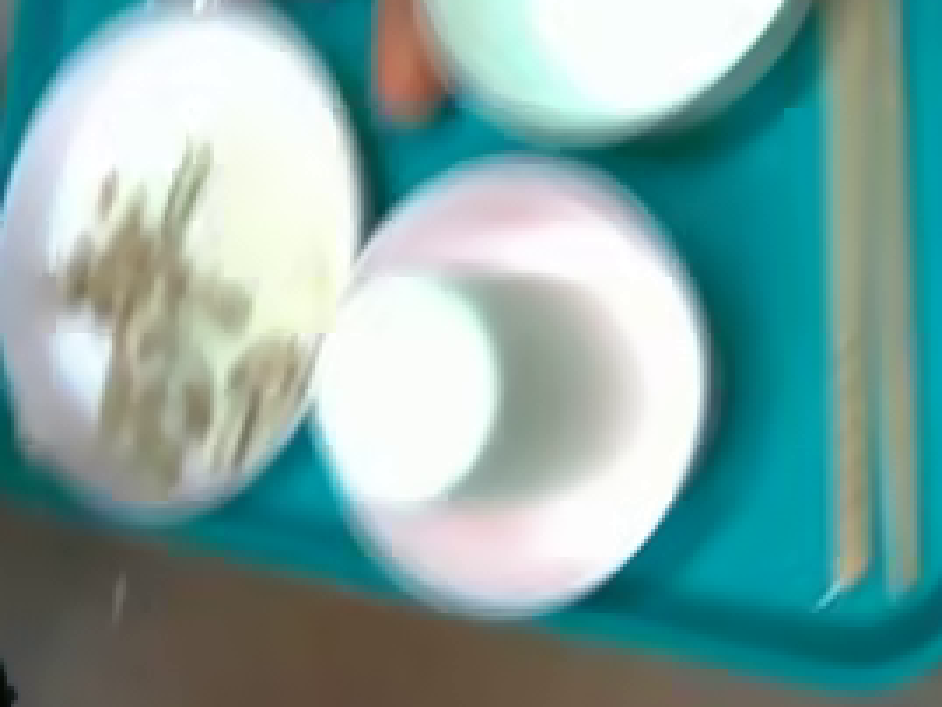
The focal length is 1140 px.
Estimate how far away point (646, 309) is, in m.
0.30
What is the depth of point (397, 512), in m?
0.33
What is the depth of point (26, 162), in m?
0.46
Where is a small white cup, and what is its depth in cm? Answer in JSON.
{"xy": [463, 390], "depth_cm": 27.2}
